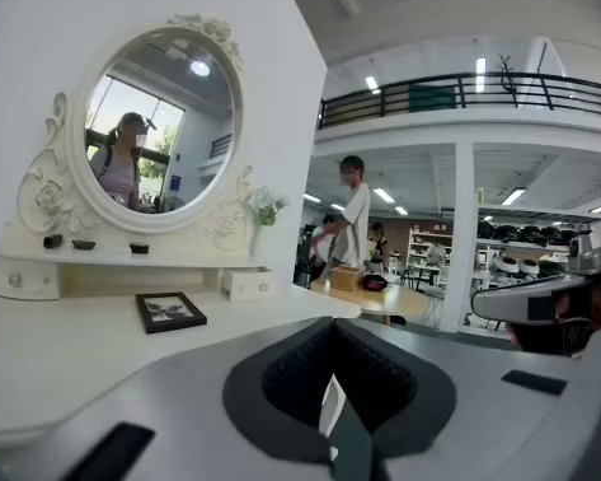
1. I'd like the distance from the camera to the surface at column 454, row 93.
185.9 cm.
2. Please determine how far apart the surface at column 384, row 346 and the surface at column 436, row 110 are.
345.9 cm.
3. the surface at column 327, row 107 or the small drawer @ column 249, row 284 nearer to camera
The small drawer @ column 249, row 284.
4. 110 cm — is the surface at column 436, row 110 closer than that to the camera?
No.
